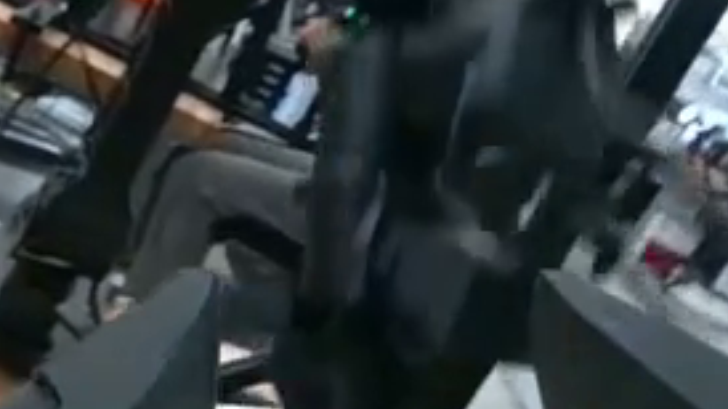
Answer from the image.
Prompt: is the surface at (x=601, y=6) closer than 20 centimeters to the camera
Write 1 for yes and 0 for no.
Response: 0

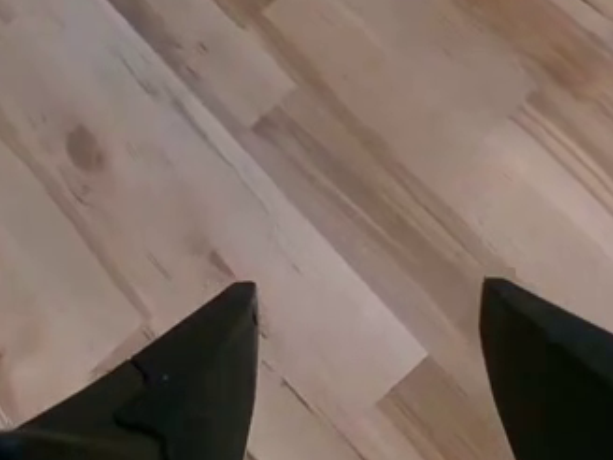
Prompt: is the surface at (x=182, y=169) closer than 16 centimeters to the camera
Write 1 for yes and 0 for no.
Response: 0

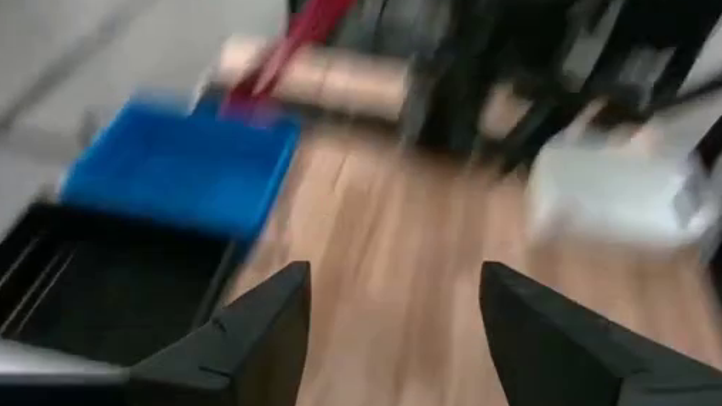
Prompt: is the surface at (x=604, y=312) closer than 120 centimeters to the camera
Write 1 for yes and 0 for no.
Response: 1

